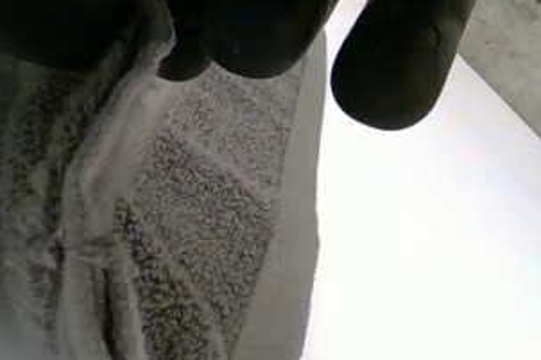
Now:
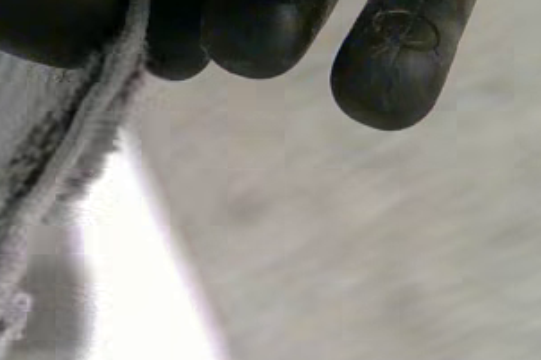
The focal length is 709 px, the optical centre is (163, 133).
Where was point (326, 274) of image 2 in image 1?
out of view
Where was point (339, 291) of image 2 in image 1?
out of view
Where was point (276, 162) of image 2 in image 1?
out of view
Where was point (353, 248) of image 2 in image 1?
out of view
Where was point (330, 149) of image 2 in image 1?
out of view
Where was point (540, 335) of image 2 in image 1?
out of view
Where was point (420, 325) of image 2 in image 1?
out of view
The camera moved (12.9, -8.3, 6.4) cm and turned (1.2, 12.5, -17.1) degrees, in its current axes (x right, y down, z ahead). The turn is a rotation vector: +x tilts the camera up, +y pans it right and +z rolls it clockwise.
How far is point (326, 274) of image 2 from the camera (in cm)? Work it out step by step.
Match in image 1: out of view, so can't triangulate
Depth by eye ≈ 56.2 cm
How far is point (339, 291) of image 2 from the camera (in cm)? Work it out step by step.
Match in image 1: out of view, so can't triangulate
Depth by eye ≈ 55.8 cm
